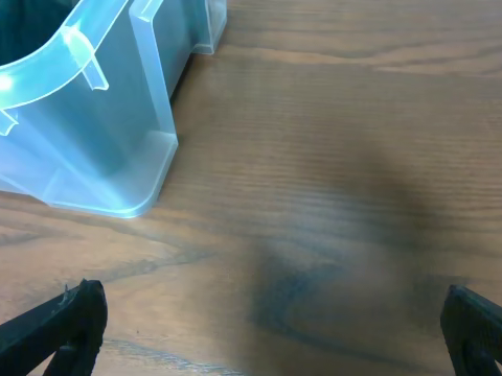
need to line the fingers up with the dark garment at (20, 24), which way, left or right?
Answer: Left for the dark garment at (20, 24).
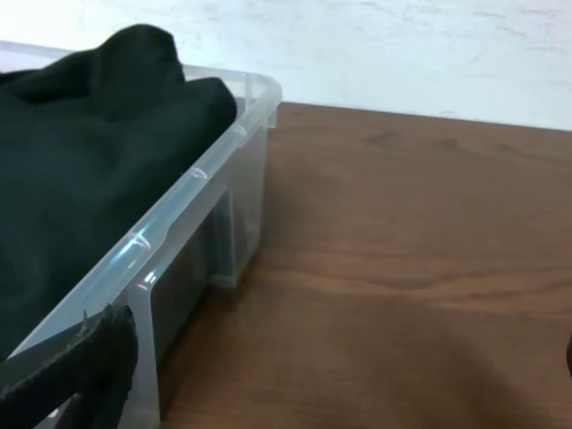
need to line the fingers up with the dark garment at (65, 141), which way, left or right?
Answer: Left for the dark garment at (65, 141).
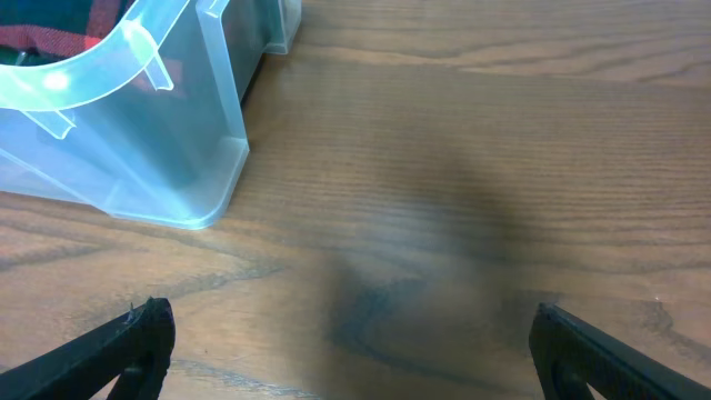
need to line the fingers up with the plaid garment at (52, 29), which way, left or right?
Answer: Left for the plaid garment at (52, 29).
